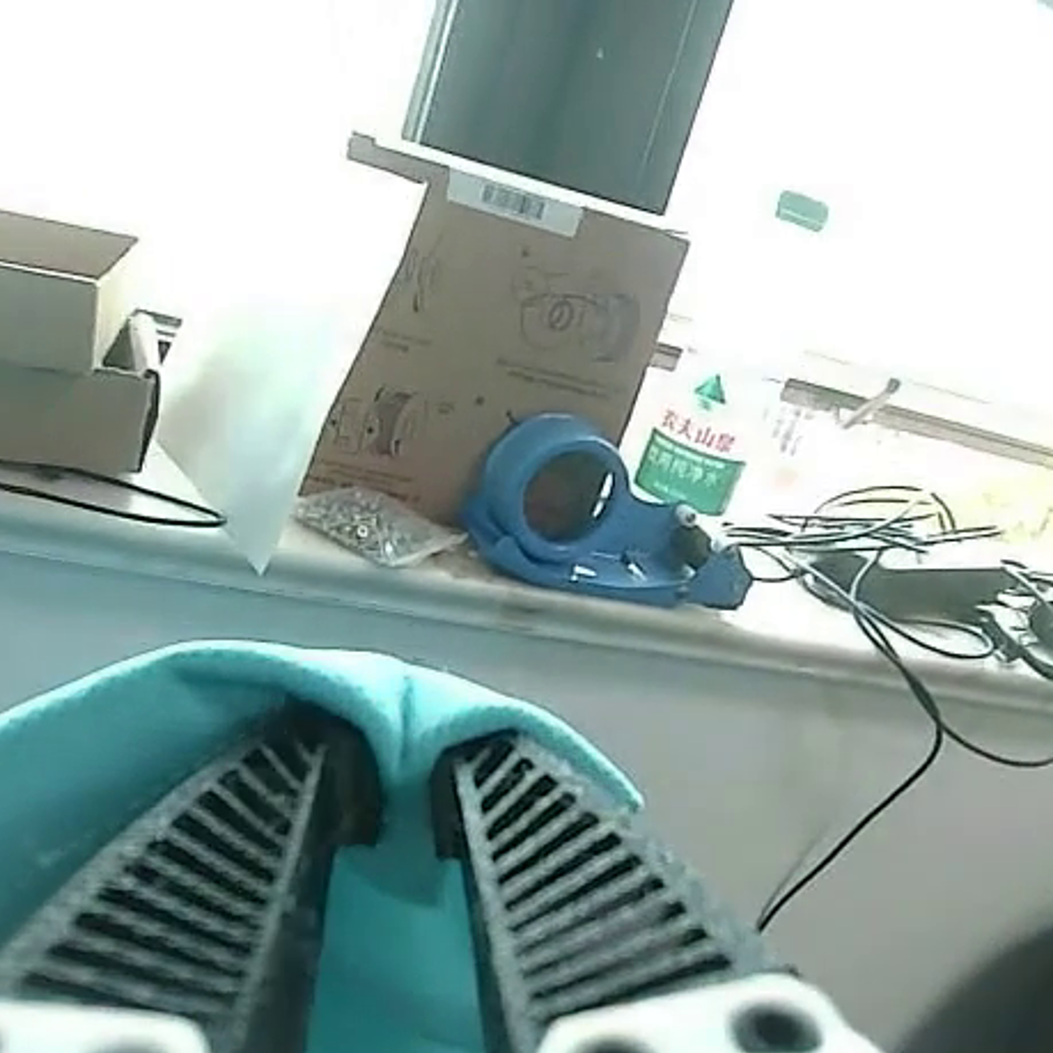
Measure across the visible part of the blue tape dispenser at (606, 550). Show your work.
True span ≈ 11.5 cm
Opposite edges: (488, 452), (672, 604)
Apparent span = sqrt((672 - 488)^2 + (604 - 452)^2) = 239 px
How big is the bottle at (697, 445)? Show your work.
True span ≈ 6.7 cm
Opposite edges: (678, 501), (721, 380)
Apparent span = sqrt((721 - 678)^2 + (501 - 380)^2) = 128 px
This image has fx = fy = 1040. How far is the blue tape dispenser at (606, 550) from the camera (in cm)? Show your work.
Depth = focal length * true span / apparent span = 1040 * 11.5 / 239 = 50.0 cm
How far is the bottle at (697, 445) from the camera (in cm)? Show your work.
Depth = focal length * true span / apparent span = 1040 * 6.7 / 128 = 54.4 cm
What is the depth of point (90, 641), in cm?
44.1
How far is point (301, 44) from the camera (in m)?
0.62
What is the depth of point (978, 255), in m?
0.79
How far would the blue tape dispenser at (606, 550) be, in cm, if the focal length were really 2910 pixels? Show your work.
Depth = focal length * true span / apparent span = 2910 * 11.5 / 239 = 140.0 cm
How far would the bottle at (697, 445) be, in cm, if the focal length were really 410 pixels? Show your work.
Depth = focal length * true span / apparent span = 410 * 6.7 / 128 = 21.5 cm
